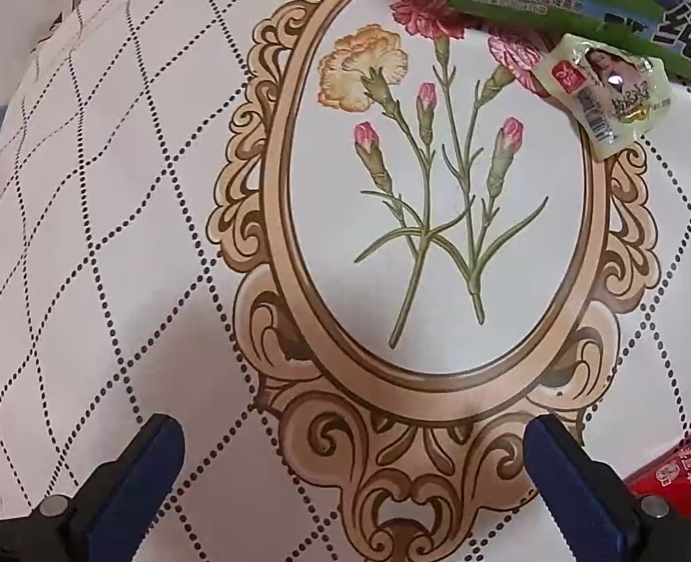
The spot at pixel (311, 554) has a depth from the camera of 14.9 centimeters.
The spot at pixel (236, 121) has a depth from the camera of 18.6 centimeters.
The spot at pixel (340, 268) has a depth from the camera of 16.5 centimeters.
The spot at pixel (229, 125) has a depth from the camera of 18.7 centimeters.
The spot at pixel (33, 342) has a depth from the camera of 18.9 centimeters.
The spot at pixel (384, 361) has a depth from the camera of 15.7 centimeters.
